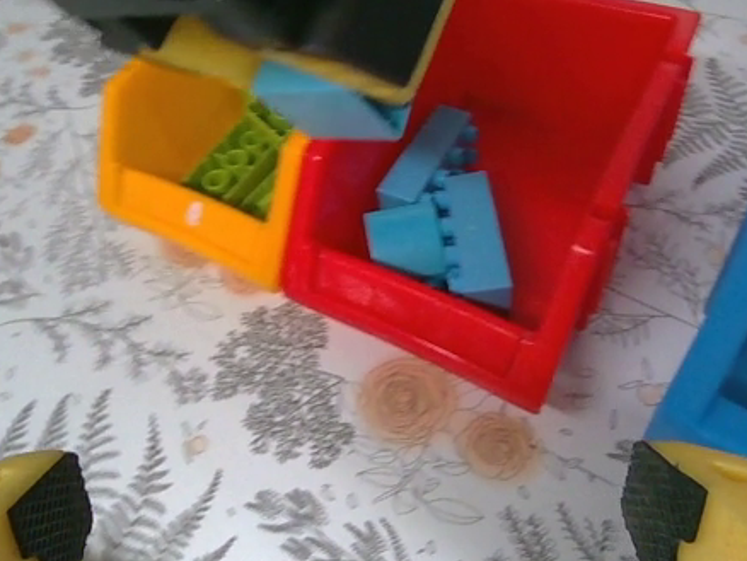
1. To push the blue brick at (435, 149) away from the gripper, which side of it should your hand go on, left or right, as seen from the camera?
Left.
2. When the gripper slides sideways to push the blue brick at (435, 149), which side of the gripper leads, left or right, from the camera's view?
Right.
